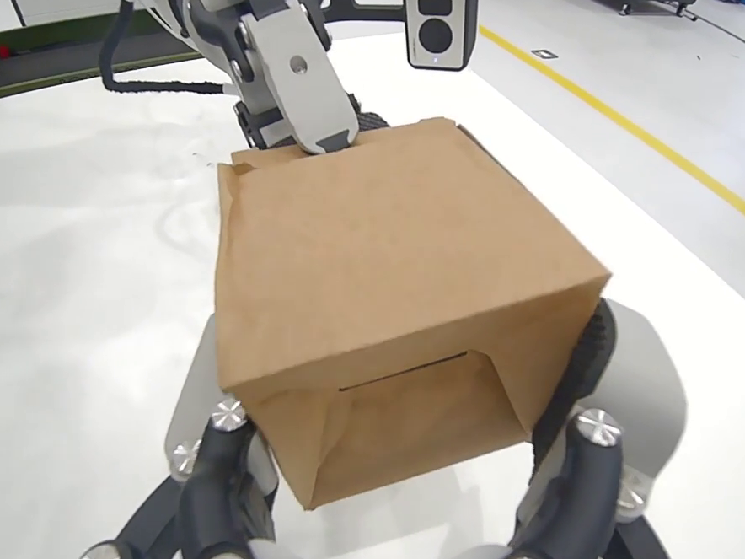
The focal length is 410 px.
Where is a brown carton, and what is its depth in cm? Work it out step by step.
Position in the image: (405, 308)
Edge pixels: (217, 340), (608, 274)
Size in pixels = √((608 - 217)² + (340 - 274)²) = 397 px
Physical size ≈ 7.9 cm
Depth = focal length × physical size / size in pixels = 410 × 7.9 / 397 = 8.2 cm
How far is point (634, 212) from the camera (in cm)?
35.3
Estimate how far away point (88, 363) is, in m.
0.247
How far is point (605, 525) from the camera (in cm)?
6.3
